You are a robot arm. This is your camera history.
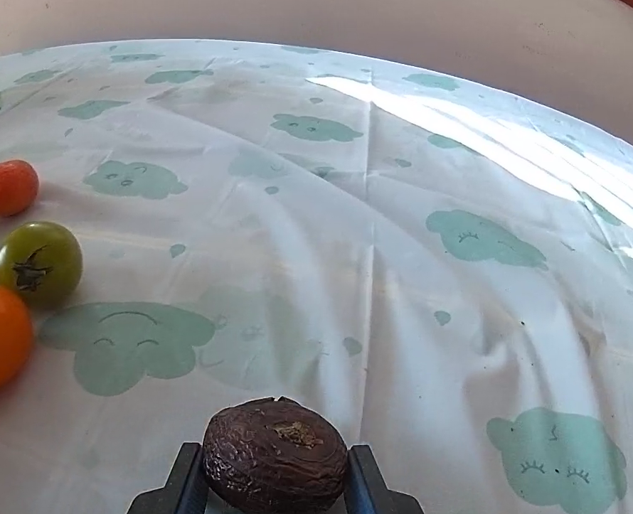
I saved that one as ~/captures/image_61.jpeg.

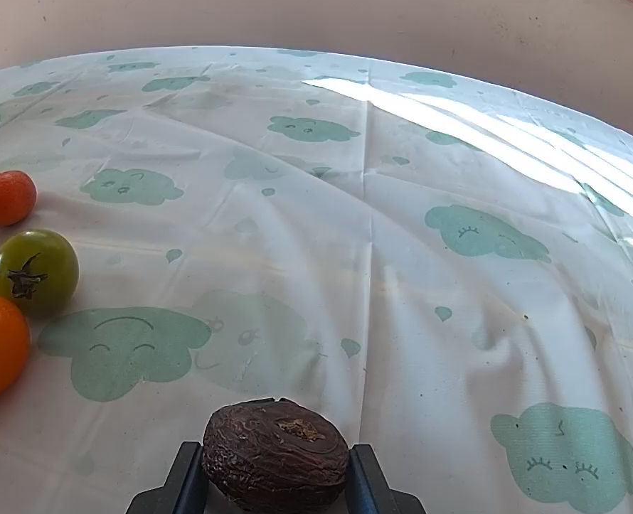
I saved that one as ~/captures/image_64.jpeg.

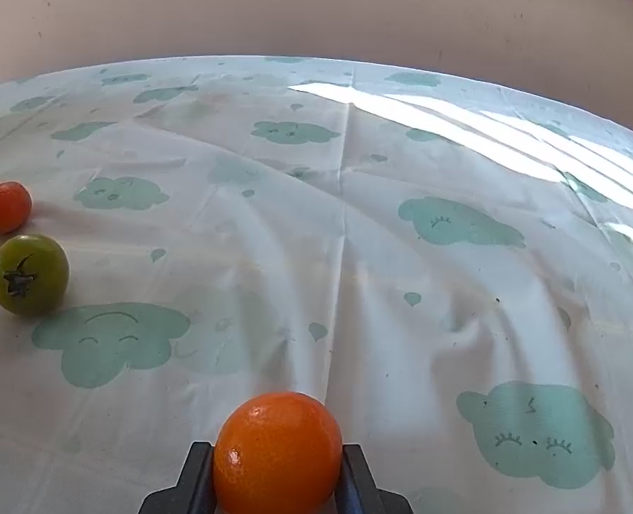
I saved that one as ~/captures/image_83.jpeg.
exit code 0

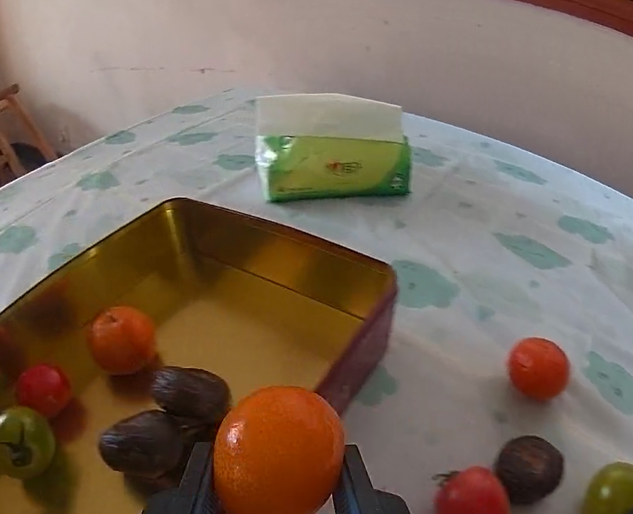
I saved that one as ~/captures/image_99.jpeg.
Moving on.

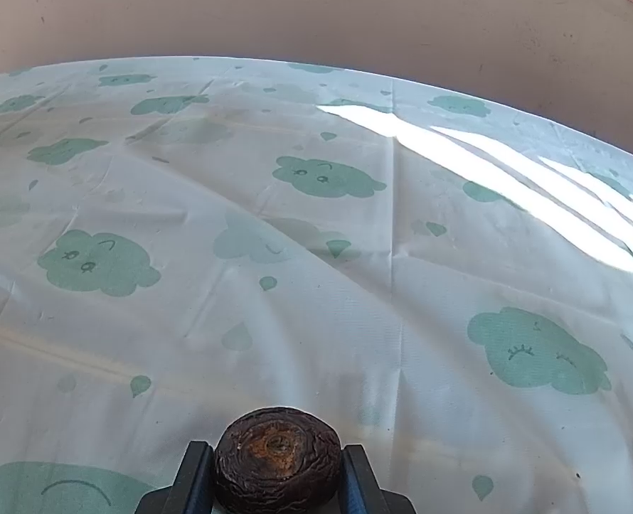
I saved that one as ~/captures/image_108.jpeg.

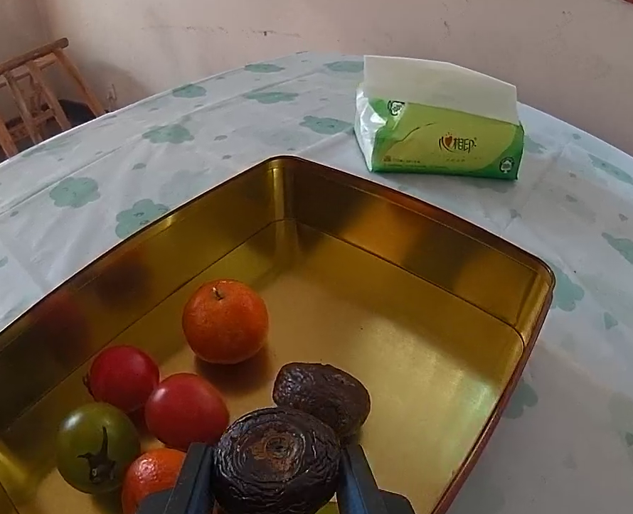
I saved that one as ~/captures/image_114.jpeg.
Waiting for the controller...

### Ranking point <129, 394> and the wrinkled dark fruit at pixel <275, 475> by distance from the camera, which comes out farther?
Point <129, 394>

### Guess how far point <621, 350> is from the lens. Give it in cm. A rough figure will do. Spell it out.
Twenty-one centimetres

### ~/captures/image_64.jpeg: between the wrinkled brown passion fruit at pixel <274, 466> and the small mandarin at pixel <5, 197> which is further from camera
The small mandarin

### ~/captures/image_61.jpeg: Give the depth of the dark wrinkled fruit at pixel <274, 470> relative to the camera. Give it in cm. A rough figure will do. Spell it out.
Nine centimetres

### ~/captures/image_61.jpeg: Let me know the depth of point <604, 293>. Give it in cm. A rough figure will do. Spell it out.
Twenty-one centimetres

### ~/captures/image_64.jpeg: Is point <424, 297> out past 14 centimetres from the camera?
Yes

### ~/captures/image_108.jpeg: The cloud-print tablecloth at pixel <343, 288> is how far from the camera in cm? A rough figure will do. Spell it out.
Eighteen centimetres

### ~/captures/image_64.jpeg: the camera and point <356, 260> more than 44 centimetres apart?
No

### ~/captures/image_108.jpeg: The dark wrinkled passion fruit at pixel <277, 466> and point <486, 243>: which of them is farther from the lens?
Point <486, 243>

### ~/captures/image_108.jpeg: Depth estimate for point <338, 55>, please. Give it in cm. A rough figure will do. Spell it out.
Sixty-five centimetres

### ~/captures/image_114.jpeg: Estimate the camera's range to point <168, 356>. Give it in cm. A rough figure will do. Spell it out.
Twenty-one centimetres

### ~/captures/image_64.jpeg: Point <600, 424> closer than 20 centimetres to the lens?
Yes

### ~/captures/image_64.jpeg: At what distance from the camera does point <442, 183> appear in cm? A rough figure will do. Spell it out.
Twenty-six centimetres

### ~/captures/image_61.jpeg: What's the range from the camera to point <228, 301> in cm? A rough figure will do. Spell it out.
Seventeen centimetres

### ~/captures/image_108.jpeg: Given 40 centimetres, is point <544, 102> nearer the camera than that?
No

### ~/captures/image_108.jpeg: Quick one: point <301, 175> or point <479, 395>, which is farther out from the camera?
Point <301, 175>

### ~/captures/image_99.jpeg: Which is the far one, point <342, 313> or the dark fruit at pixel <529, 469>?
Point <342, 313>

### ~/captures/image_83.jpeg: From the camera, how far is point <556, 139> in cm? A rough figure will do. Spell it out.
Thirty-eight centimetres

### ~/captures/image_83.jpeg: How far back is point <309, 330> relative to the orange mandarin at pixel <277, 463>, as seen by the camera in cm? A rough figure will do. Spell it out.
Seven centimetres

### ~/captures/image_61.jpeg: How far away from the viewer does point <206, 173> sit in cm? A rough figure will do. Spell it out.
Twenty-five centimetres

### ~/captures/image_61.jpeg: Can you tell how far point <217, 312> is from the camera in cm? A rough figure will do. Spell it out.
Seventeen centimetres

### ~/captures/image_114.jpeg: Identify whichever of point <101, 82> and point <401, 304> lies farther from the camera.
Point <101, 82>

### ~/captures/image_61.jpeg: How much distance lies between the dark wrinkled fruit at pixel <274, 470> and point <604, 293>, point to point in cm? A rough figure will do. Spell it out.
Twenty-two centimetres

